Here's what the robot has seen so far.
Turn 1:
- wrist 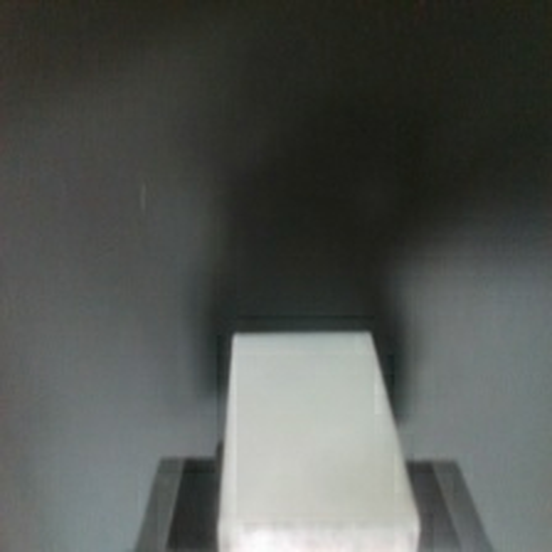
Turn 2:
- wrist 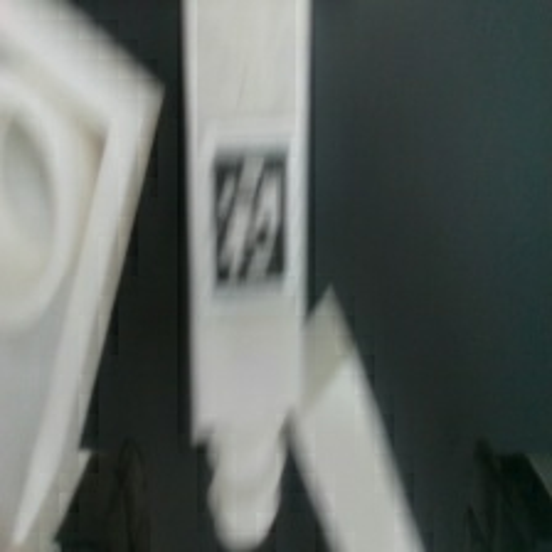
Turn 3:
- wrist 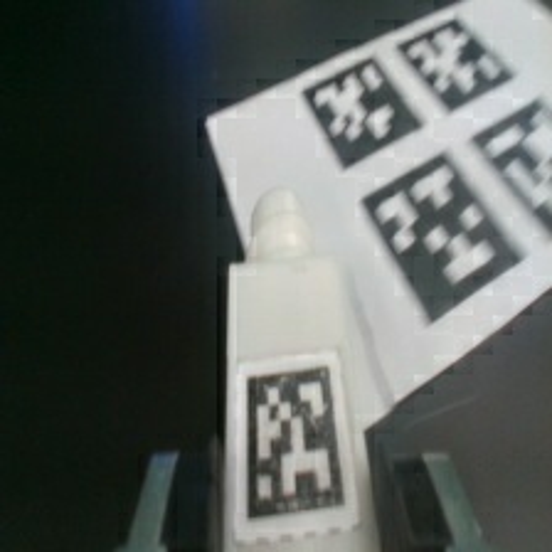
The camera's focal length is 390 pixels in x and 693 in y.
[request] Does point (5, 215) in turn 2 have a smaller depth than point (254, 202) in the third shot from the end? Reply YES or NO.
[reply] NO.
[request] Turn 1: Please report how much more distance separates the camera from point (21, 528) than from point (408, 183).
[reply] Around 0.9in.
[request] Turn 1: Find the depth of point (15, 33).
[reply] Around 2.9in.
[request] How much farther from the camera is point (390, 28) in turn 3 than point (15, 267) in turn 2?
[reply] 5.3in.
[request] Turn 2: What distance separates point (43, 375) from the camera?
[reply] Around 4.9in.
